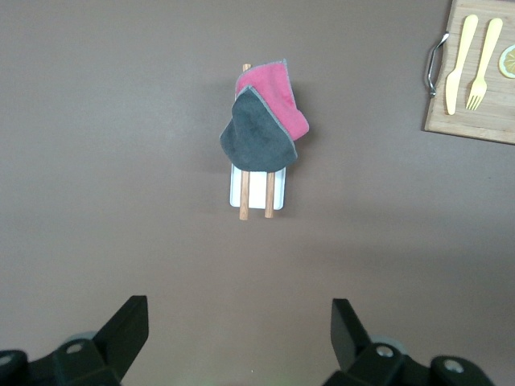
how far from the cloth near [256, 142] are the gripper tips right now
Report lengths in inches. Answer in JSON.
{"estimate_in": 13.7}

